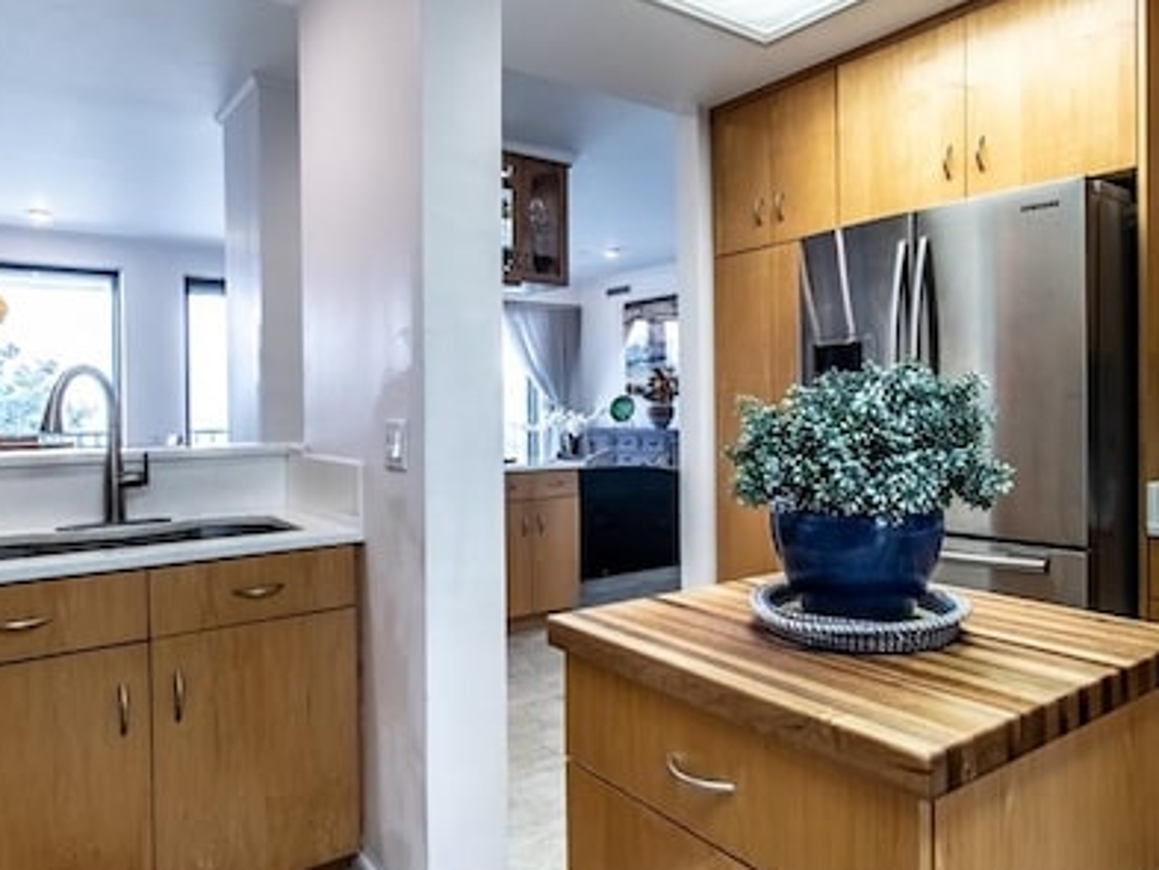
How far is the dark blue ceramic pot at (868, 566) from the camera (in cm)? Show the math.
Edges: (772, 532), (943, 537)
Real span ≈ 21.1 cm
Span in pixels = √((943 - 772)² + (537 - 532)²) = 171 px
Focal length ≈ 830 px
Distance from the camera = focal length · real span / span in pixels = 830 · 21.1 / 171 = 102.4 cm
